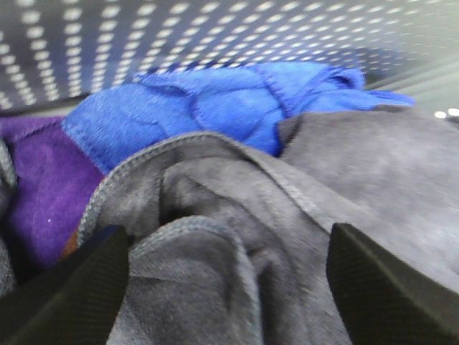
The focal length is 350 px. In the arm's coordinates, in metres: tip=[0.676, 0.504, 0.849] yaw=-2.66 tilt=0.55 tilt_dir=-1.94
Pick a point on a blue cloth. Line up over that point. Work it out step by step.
Blue cloth: at (241, 102)
Going straight down, the gripper lands at: (227, 250)
Error right in the picture ~ 0.037 m
Error up in the picture ~ 0.061 m
Picture right, in the arm's axes = (cos(yaw), sin(yaw)) = (cos(-2.66), sin(-2.66)) = (-0.886, -0.463)
Picture up, in the arm's axes = (-sin(yaw), cos(yaw)) = (0.463, -0.886)
Move = error right * picture right + error up * picture up = 0.037 * (-0.886, -0.463) + 0.061 * (0.463, -0.886) = (-0.005, -0.071) m
New position = tip + move = (0.676, 0.504) + (-0.005, -0.071) = (0.671, 0.433) m
Distance to move = sqrt((-0.005)**2 + (-0.071)**2) = 0.071 m
Already lined up (within 0.02 m)? 0.071 >= 0.02, so no
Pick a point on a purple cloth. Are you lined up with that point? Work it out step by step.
Purple cloth: at (58, 180)
Going straight down, the gripper lands at: (227, 250)
Error right in the picture ~ -0.052 m
Error up in the picture ~ 0.018 m
Picture right, in the arm's axes = (cos(yaw), sin(yaw)) = (cos(-2.66), sin(-2.66)) = (-0.886, -0.463)
Picture up, in the arm's axes = (-sin(yaw), cos(yaw)) = (0.463, -0.886)
Move = error right * picture right + error up * picture up = -0.052 * (-0.886, -0.463) + 0.018 * (0.463, -0.886) = (0.054, 0.008) m
New position = tip + move = (0.676, 0.504) + (0.054, 0.008) = (0.730, 0.512) m
Distance to move = sqrt(0.054**2 + 0.008**2) = 0.055 m
Lined up (within 0.02 m)? 0.055 >= 0.02, so no
